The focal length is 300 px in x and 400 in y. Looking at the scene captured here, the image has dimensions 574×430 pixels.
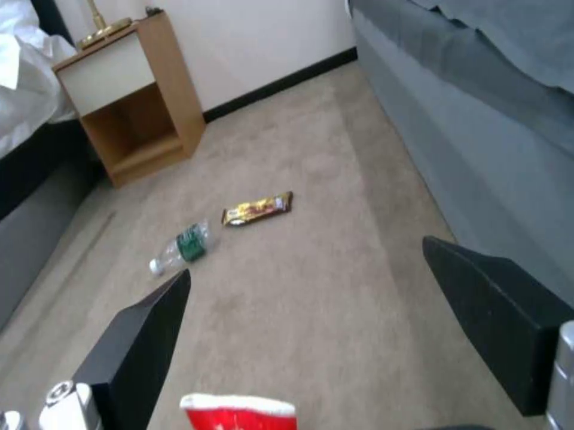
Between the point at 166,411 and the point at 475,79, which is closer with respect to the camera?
the point at 475,79

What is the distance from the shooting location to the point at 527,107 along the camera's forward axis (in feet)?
0.754

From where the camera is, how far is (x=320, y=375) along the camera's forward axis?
0.455 meters

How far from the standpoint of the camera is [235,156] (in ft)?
3.721

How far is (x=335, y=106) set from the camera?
1.123 m

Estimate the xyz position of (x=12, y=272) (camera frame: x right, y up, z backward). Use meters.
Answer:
(-0.874, -0.147, -0.925)

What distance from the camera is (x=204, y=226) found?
0.763m

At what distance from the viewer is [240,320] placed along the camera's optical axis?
1.912ft

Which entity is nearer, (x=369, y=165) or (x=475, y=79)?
(x=475, y=79)

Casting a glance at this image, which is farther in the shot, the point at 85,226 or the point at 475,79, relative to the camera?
the point at 85,226

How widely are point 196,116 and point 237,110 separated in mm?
207

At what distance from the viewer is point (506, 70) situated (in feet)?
0.824

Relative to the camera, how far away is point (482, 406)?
0.361 metres

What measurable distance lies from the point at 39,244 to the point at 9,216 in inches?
4.88

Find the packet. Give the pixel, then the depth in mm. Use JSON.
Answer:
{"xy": [240, 412], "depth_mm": 373}

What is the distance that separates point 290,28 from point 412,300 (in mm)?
1163

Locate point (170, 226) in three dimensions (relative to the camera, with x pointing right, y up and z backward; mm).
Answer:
(-371, -37, -934)

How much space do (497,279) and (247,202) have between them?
0.806 metres
